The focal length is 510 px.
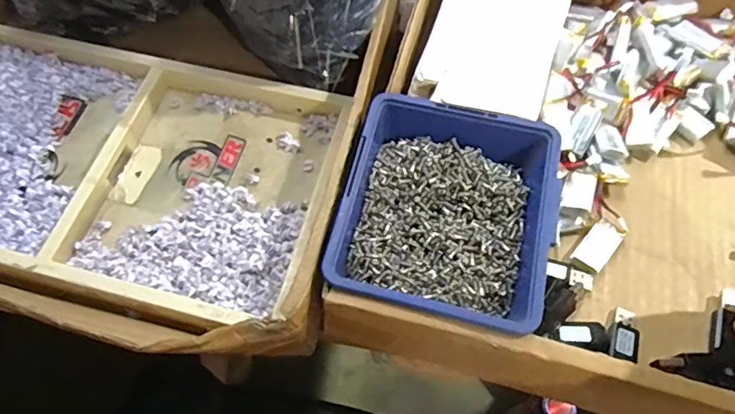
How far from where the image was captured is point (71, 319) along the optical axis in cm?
29.3

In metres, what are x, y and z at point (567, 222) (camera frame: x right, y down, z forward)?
(0.138, 0.012, 0.367)

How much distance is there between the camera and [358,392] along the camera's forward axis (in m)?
1.05

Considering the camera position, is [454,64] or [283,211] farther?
[454,64]

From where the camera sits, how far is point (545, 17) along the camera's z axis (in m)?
0.43

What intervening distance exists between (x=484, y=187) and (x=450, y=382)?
2.516ft

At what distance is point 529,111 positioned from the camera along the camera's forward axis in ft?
1.26

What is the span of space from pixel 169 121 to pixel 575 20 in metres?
0.35

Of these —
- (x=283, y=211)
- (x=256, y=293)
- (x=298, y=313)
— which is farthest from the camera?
(x=283, y=211)

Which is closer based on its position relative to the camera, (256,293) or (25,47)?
(256,293)

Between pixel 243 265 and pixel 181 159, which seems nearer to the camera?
pixel 243 265

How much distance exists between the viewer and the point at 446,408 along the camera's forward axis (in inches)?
39.41

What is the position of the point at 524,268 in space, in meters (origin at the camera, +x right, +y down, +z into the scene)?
(0.091, 0.037, 0.306)

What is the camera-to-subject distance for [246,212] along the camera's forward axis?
35.6 centimetres

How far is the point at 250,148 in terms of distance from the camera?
1.287 ft

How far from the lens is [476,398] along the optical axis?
3.291ft

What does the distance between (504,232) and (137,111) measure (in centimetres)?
27.9

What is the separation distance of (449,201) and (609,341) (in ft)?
0.42

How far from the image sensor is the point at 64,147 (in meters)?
0.38

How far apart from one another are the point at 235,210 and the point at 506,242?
182 millimetres

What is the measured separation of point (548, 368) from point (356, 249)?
0.409 feet

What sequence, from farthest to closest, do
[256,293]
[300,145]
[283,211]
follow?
1. [300,145]
2. [283,211]
3. [256,293]

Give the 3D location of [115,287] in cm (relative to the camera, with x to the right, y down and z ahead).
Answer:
(-16.0, 5.1, 31.0)
